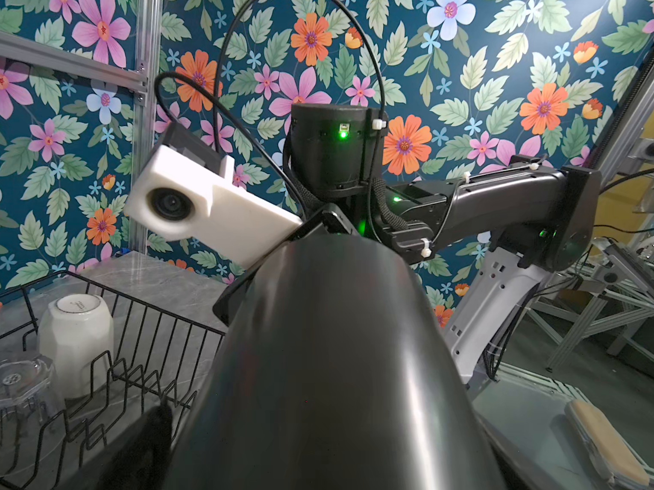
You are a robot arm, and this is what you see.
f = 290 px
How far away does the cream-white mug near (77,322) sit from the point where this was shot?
Maybe 35.4 cm.
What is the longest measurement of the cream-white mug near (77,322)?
I'd put the cream-white mug near (77,322) at 12.8 cm.
